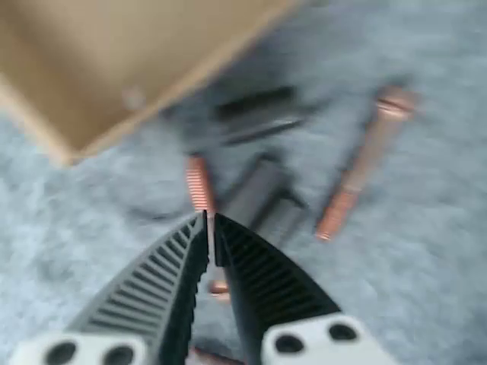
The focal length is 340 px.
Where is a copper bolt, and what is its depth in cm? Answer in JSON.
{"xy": [394, 103], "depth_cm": 15.1}
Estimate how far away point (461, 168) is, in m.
0.16
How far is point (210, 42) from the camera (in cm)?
14.2
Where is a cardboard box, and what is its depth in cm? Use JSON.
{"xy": [90, 68], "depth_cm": 14.6}
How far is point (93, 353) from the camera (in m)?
0.07
